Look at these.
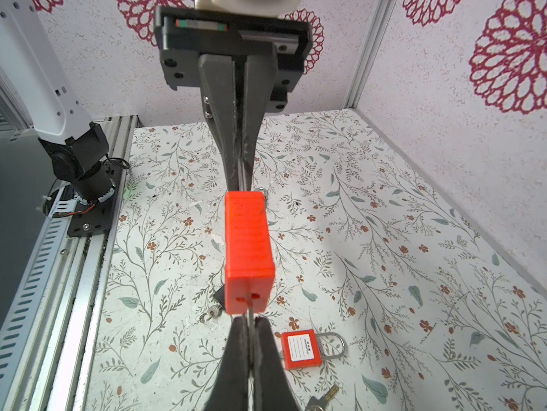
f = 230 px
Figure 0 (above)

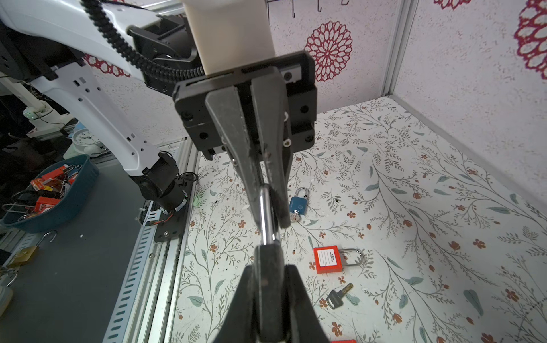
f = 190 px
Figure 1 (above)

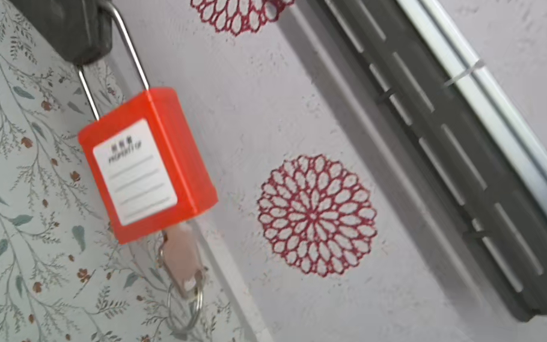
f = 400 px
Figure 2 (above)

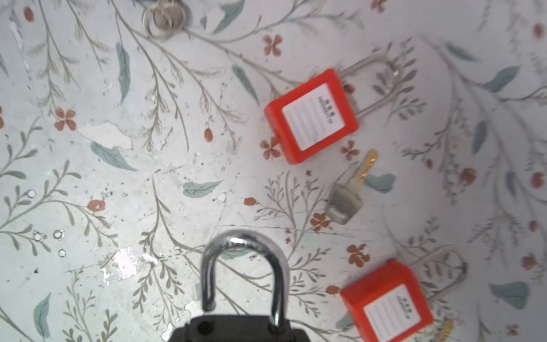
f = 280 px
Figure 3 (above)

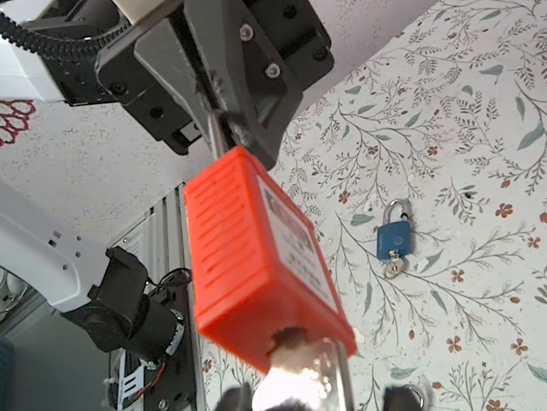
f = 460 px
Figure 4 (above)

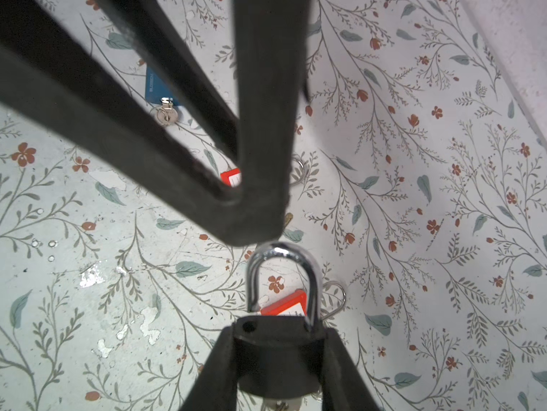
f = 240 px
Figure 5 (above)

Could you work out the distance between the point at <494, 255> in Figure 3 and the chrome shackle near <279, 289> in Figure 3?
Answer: roughly 8.1 in
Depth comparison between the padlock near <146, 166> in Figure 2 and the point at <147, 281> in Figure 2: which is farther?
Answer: the point at <147, 281> in Figure 2
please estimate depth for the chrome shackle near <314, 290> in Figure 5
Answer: roughly 3.6 in
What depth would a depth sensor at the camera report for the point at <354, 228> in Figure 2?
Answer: roughly 24.5 in
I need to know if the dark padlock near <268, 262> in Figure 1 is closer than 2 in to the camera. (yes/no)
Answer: no
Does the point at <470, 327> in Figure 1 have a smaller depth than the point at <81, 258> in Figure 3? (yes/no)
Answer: no
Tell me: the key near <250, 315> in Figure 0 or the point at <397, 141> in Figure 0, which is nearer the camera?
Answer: the key near <250, 315> in Figure 0
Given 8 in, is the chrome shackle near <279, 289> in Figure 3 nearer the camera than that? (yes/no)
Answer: yes
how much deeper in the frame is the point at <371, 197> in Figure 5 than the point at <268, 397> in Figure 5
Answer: roughly 7.4 in
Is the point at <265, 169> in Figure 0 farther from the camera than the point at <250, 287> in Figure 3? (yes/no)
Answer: yes
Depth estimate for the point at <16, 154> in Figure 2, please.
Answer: roughly 16.8 in
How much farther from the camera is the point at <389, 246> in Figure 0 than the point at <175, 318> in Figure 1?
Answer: 4.6 in
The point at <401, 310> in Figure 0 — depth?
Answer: roughly 15.2 in
